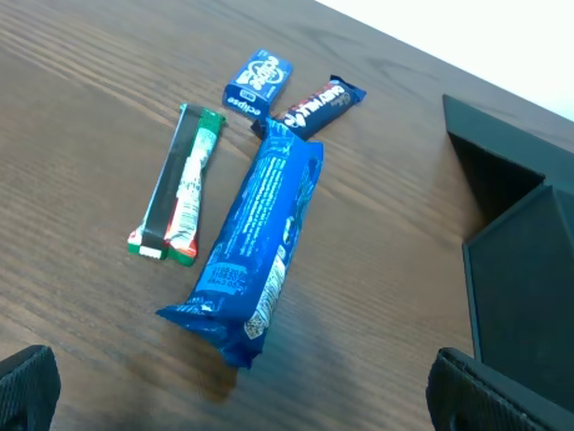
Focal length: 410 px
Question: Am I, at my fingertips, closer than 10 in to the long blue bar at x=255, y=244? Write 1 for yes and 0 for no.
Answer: 1

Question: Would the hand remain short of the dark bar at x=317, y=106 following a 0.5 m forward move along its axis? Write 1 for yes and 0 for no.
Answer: 0

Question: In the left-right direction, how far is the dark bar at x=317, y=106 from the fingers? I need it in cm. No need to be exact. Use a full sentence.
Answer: The horizontal offset in the image from the tool tip to the dark bar at x=317, y=106 is 7 cm right.

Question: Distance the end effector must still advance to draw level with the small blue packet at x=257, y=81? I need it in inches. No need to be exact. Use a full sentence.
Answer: For the fingertips to be even with the small blue packet at x=257, y=81, the arm must advance 11 in.

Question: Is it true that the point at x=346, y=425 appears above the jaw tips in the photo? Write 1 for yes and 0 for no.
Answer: 0.

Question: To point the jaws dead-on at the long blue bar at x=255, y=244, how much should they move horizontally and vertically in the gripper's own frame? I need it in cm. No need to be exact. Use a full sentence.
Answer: To line the gripper up with the long blue bar at x=255, y=244 in its own frame, it should move 1 cm right and 3 cm down.

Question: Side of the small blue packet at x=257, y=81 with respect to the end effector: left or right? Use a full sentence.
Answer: In the photo, the small blue packet at x=257, y=81 is found to the right of the gripper.

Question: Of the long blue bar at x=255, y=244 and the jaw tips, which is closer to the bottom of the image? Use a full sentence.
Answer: The jaw tips are closer to the bottom edge than the long blue bar at x=255, y=244.

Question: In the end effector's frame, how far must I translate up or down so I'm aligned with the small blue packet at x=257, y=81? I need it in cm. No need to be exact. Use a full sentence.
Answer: The TCP, moving up or down in the gripper's own frame to center on the small blue packet at x=257, y=81, needs to go 3 cm up.

